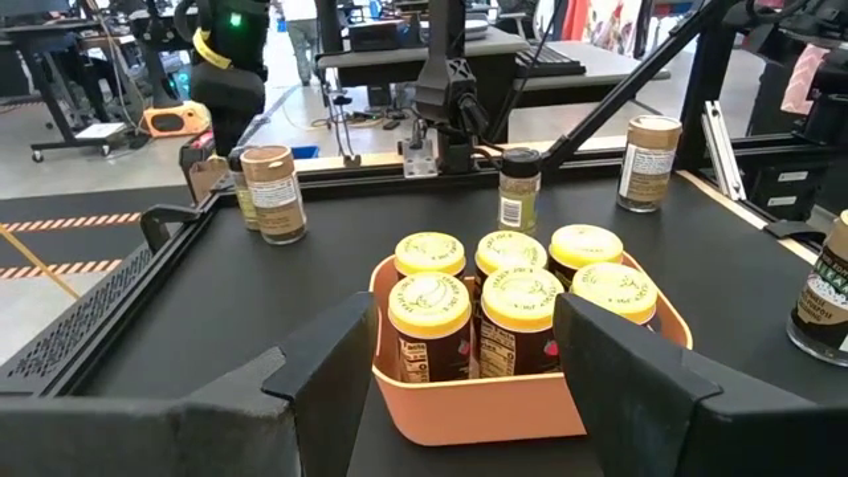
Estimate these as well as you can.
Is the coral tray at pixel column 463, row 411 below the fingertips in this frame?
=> yes
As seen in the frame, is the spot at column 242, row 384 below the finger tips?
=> yes
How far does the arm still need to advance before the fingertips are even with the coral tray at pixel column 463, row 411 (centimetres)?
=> 11.1 centimetres
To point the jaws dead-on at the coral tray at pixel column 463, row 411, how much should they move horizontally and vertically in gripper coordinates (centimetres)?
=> 1.1 centimetres right, 12.8 centimetres down
